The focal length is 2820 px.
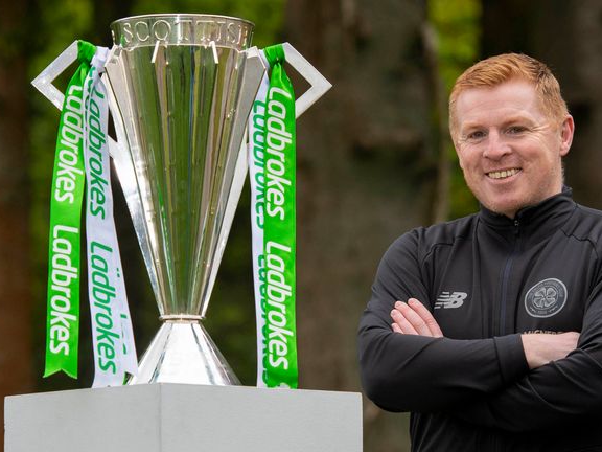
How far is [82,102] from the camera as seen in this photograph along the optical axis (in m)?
7.66

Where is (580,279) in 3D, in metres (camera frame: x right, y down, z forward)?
(0.70, 0.13, 7.04)

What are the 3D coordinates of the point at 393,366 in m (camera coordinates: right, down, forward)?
(0.23, 0.35, 7.11)

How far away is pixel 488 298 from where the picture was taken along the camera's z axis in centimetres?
716

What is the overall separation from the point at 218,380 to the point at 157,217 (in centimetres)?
61

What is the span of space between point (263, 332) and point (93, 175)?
0.62 m

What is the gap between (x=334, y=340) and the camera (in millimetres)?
15397

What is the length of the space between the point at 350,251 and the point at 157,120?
26.0 ft

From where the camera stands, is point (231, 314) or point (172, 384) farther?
point (231, 314)

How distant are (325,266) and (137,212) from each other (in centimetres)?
781

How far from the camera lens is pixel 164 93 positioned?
766cm

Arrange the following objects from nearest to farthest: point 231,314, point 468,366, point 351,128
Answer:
1. point 468,366
2. point 351,128
3. point 231,314

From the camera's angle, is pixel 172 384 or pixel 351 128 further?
pixel 351 128

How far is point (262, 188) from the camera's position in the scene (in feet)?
25.4

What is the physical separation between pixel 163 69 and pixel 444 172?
894 centimetres

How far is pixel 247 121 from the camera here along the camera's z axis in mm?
7884

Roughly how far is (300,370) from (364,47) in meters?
1.85

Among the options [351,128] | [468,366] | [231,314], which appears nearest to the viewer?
[468,366]

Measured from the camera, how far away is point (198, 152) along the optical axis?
771cm

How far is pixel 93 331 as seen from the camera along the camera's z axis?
7.30 meters

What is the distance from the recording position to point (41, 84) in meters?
7.95

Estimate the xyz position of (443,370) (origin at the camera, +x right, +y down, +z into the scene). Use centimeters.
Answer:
(35, 36, 692)

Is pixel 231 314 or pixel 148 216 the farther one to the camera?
pixel 231 314
